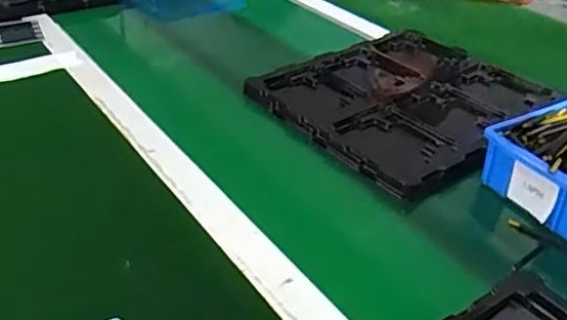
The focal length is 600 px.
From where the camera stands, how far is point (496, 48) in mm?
973

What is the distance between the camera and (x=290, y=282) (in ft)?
1.642

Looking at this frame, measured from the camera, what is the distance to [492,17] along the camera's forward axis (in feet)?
3.378

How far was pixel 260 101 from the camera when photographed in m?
0.751

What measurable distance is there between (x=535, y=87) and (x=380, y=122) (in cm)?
26.7

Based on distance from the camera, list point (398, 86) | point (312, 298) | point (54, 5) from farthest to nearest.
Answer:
point (54, 5) → point (398, 86) → point (312, 298)

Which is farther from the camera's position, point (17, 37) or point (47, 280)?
point (17, 37)

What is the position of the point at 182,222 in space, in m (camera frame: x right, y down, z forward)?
(-0.096, 0.058, 0.564)

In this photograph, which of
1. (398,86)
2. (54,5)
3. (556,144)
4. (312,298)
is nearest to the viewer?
(312,298)

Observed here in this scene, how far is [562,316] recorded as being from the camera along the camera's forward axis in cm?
45.9

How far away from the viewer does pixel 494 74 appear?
85.1cm

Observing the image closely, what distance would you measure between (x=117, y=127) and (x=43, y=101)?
110mm

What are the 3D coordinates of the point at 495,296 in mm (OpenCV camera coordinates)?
(161, 103, 469)

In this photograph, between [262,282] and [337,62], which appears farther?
[337,62]

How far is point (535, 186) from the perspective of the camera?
0.581 metres

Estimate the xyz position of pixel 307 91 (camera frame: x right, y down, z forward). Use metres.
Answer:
(0.032, -0.091, 0.794)

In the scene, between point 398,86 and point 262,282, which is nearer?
point 262,282

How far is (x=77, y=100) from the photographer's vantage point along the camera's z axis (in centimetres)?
73.3

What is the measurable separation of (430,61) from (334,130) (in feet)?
0.954

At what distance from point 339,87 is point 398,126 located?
106 mm

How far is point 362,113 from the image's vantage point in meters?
0.745

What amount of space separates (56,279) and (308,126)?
320mm

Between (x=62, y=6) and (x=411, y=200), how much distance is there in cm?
66.8
